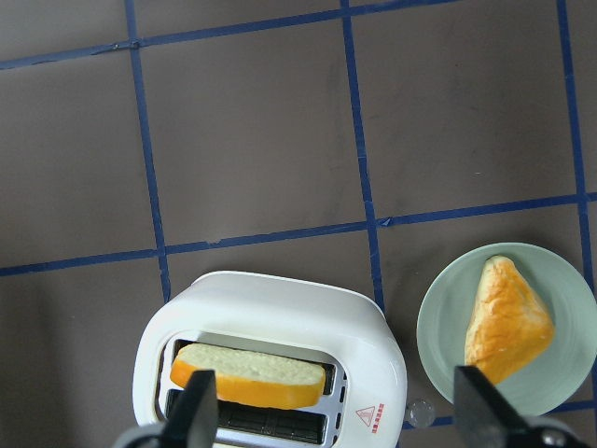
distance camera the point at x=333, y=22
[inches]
Estimated at 19.0 inches.
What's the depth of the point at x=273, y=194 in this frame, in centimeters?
Maybe 49.8 centimeters.
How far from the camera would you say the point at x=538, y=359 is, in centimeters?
48.9 centimeters.
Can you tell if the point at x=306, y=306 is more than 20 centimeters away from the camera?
yes
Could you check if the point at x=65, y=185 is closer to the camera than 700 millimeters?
yes
